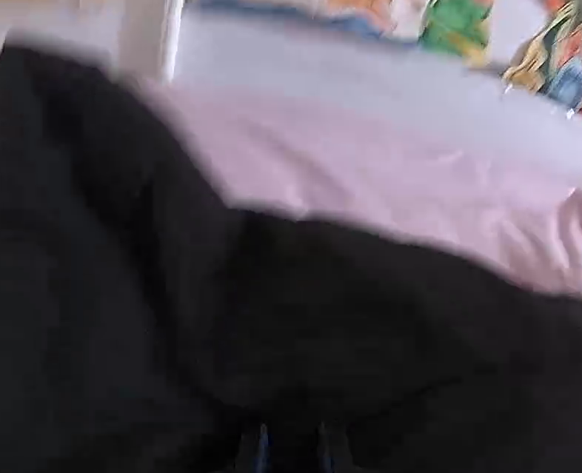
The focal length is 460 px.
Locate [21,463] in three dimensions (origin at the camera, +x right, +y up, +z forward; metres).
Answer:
(-0.074, -0.058, 0.100)

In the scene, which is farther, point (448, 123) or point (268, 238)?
point (448, 123)

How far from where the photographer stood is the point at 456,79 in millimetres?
398

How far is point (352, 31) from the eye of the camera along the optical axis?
0.370 metres

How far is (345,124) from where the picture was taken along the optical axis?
0.322 meters

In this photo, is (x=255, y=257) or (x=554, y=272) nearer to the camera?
(x=255, y=257)

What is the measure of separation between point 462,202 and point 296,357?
0.209 meters

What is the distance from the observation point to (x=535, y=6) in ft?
1.176

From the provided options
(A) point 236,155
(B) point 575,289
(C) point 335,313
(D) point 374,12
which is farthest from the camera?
(D) point 374,12

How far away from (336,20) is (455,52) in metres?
0.111

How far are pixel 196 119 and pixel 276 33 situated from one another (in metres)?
0.160

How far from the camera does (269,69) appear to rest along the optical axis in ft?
1.270

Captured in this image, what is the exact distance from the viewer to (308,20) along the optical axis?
36.4cm

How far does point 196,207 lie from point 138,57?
0.259 metres

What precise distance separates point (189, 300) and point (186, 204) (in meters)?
0.038

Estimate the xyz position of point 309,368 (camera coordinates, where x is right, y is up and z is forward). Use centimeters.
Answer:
(0.6, -3.9, 13.4)

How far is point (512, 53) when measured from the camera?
1.263 ft

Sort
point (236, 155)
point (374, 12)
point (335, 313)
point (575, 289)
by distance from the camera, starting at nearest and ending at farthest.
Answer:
point (335, 313), point (236, 155), point (575, 289), point (374, 12)

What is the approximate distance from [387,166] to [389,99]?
0.141 m

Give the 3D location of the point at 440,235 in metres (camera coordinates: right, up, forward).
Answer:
(0.087, 0.003, 0.263)

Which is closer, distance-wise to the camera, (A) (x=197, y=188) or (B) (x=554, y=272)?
(A) (x=197, y=188)

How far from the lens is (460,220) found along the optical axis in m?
0.282

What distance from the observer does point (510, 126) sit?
1.390 ft
